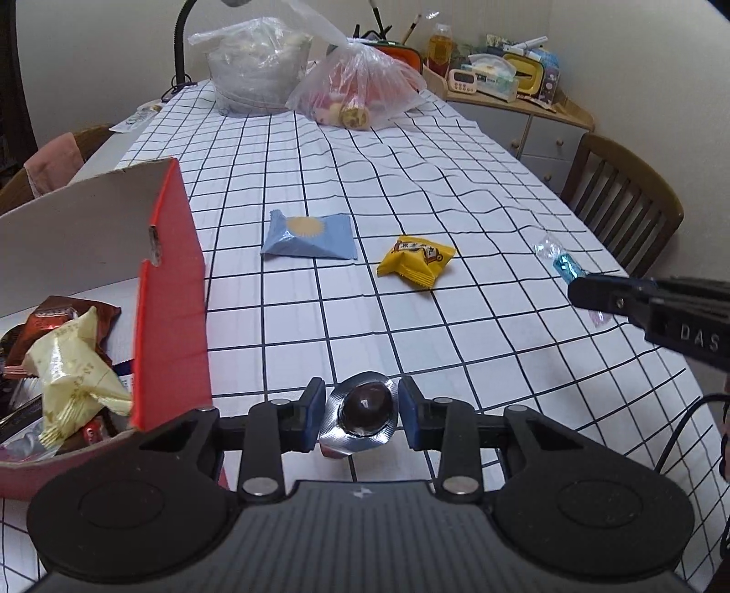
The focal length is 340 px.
Tell me which of the spot at (631, 195) and the spot at (153, 387) sits nearer to the lens. spot at (153, 387)
From the spot at (397, 340), how far is the spot at (153, 387)? Report lengths in cm. 17.8
I want to know how far the spot at (297, 336) is from the camera. Report lengths in cm. 24.9
